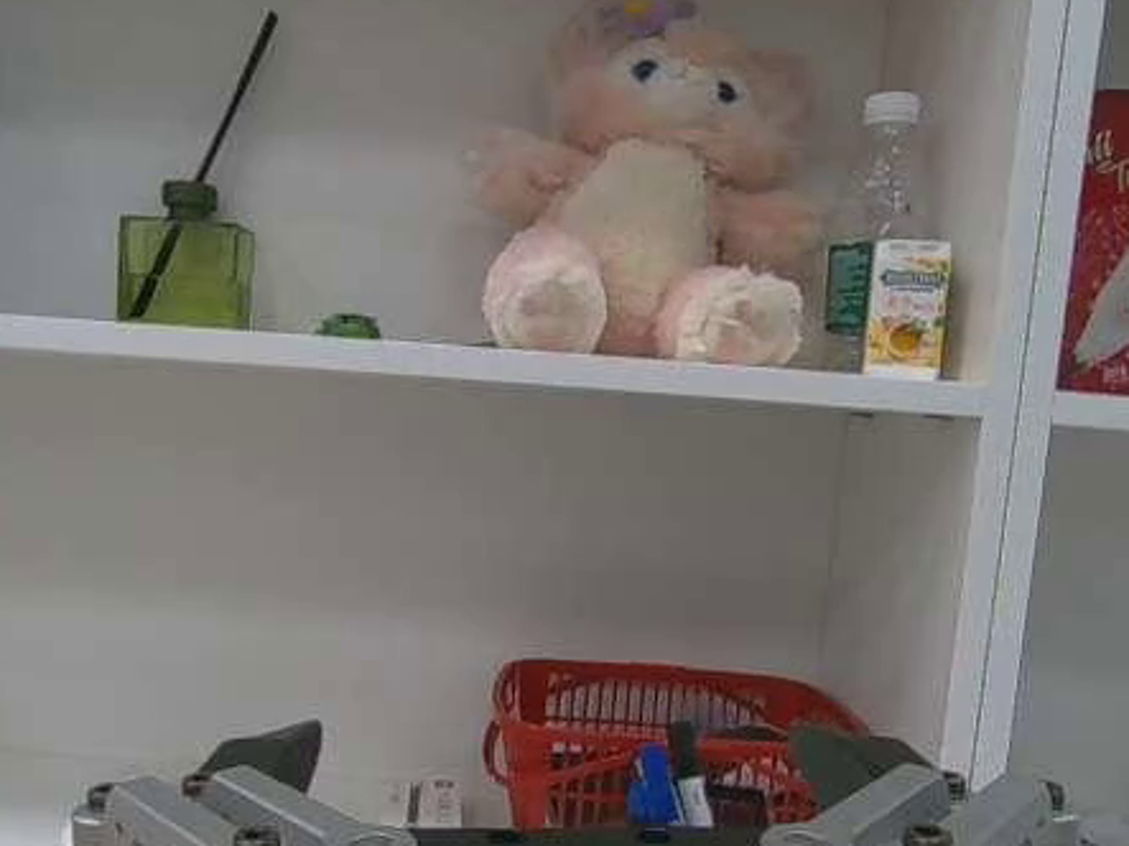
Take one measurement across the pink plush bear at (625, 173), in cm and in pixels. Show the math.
Physical size ~ 20.6 cm
Endpoints: (477, 162), (774, 184)
Size in pixels = sqrt((774 - 477)**2 + (184 - 162)**2) = 298 px
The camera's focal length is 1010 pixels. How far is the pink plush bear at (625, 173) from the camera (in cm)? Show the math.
Distance = focal length * physical size / size in pixels = 1010 * 20.6 / 298 = 69.8 cm
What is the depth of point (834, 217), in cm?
64.1
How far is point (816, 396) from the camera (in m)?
0.534
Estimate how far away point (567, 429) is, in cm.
78.1
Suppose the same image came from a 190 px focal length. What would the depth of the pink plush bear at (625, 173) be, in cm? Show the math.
Distance = focal length * physical size / size in pixels = 190 * 20.6 / 298 = 13.1 cm
